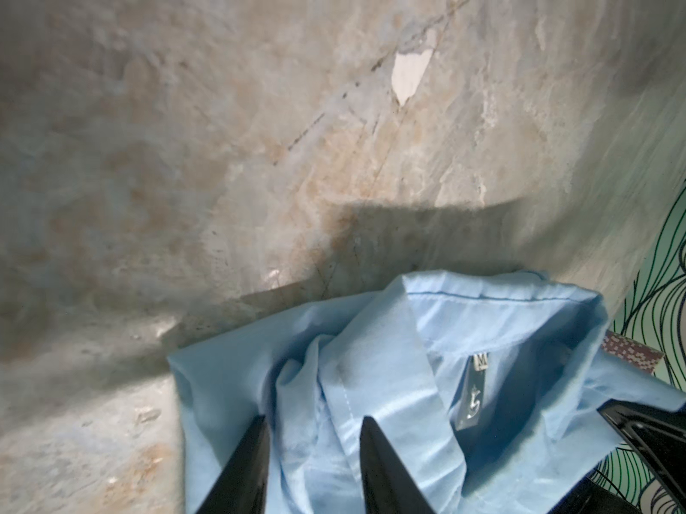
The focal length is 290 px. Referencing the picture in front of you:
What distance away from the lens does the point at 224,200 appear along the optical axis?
0.270 ft

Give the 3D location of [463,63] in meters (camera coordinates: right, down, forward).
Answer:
(0.047, -0.072, 0.123)

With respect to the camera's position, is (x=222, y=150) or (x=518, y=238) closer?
(x=222, y=150)

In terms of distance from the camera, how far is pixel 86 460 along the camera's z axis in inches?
3.21

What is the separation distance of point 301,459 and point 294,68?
11.3 cm

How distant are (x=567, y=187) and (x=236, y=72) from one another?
0.242 meters

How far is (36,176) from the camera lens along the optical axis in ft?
0.185

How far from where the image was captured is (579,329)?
0.175 meters

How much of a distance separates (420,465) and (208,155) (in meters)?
0.142

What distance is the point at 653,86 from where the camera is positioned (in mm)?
255

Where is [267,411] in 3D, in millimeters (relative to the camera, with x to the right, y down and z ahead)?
(-25, 47, 91)

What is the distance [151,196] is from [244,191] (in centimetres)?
2.5

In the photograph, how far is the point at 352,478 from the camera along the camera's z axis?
113 mm

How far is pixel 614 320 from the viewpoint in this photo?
0.594 meters

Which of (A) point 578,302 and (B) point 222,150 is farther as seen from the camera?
(A) point 578,302

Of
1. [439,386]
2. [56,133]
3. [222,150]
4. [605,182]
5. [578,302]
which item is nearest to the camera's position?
[56,133]

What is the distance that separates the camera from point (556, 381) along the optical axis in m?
0.166

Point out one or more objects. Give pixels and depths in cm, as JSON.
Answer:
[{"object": "collar", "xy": [380, 373], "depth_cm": 10.6}]
